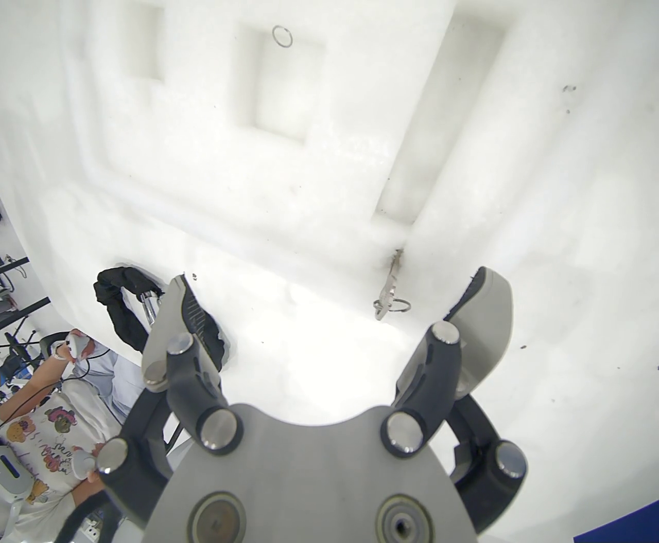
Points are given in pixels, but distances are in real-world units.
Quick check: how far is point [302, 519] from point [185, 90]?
7.6 in
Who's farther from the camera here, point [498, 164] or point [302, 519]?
Point [498, 164]
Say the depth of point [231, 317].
11.1 in
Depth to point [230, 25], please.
4.5 in
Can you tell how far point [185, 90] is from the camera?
5.5 in
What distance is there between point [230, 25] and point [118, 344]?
21.9 in
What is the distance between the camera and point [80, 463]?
25.9 in
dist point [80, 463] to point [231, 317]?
35.7 in
